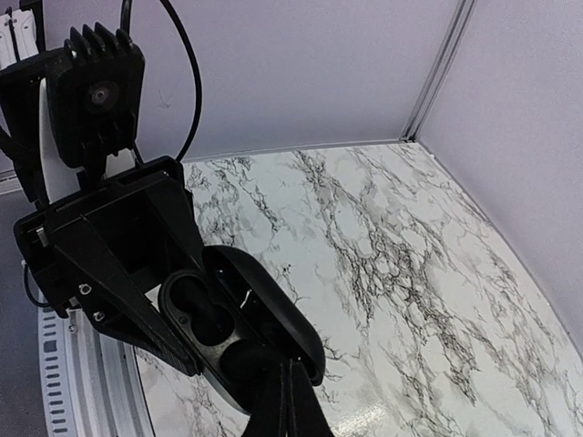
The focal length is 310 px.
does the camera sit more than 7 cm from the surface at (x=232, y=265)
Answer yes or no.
Yes.

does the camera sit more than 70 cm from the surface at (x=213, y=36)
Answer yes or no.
No.

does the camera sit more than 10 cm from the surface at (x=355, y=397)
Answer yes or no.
Yes.

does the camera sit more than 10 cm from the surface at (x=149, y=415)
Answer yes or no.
Yes.

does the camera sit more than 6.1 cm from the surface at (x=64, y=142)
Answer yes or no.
Yes.

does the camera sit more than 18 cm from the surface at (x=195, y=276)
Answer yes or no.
No.

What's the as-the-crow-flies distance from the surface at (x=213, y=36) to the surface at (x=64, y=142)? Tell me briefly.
Measured point to point, the surface at (x=213, y=36) and the surface at (x=64, y=142) are 44.7 cm apart.

